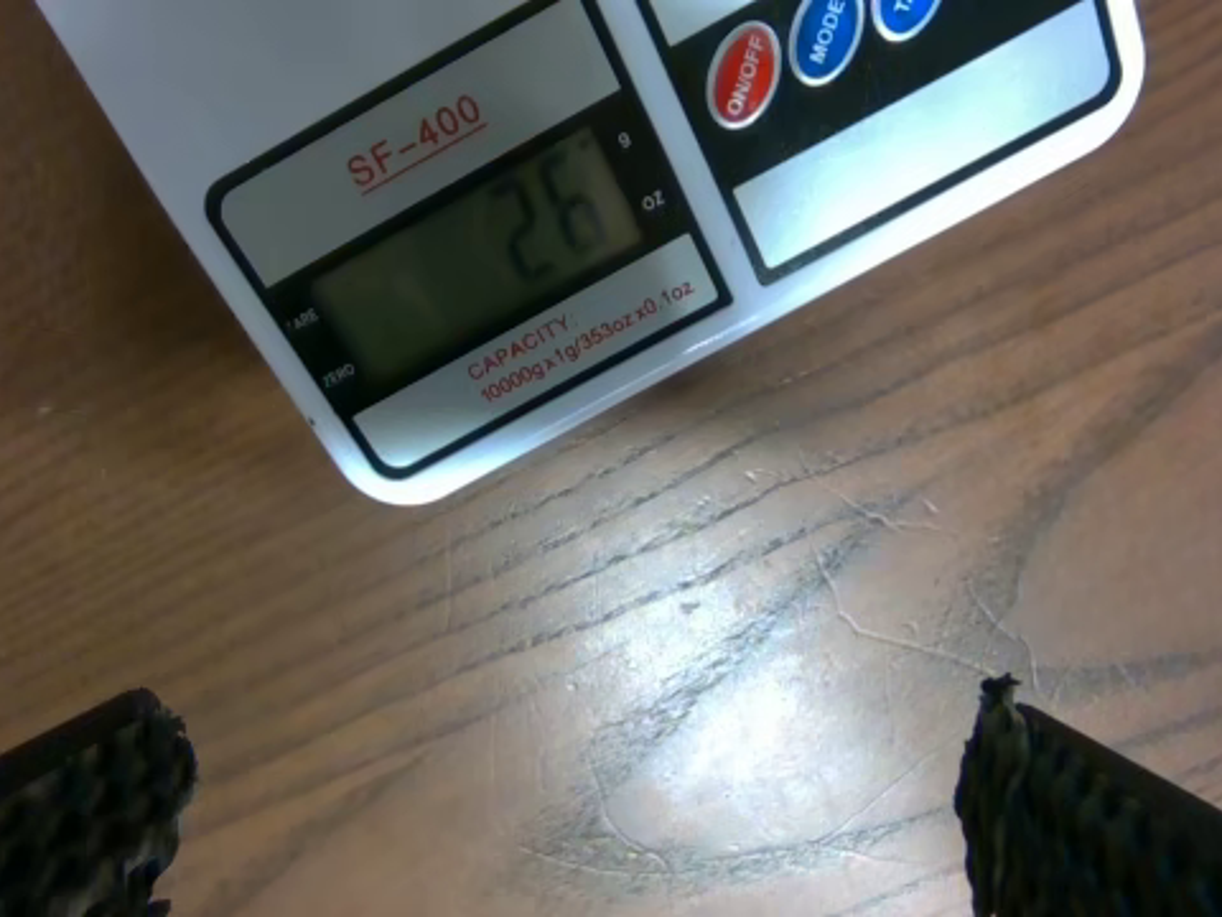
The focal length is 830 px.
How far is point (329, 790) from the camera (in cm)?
17.7
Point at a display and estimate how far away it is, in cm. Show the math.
Location: (441, 281)
Endpoints: (342, 338), (617, 186)
Apparent size = √((617 - 342)² + (338 - 186)²) = 314 px
Physical size ≈ 5.1 cm
Distance from the camera = focal length · physical size / apparent size = 830 · 5.1 / 314 = 13.5 cm
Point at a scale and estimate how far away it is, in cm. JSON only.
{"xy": [505, 194], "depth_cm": 13.2}
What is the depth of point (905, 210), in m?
0.139
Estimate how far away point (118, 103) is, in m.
0.124
